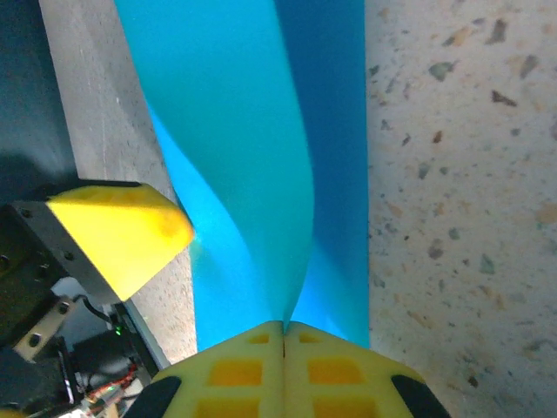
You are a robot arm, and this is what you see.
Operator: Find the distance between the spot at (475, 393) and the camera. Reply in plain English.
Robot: The camera depth at the spot at (475, 393) is 6.9 cm.
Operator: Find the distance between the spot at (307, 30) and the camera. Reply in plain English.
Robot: The camera depth at the spot at (307, 30) is 7.6 cm.
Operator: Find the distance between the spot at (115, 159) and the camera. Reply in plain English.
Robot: The camera depth at the spot at (115, 159) is 30.1 cm.
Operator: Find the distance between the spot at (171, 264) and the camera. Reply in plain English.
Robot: The camera depth at the spot at (171, 264) is 22.9 cm.
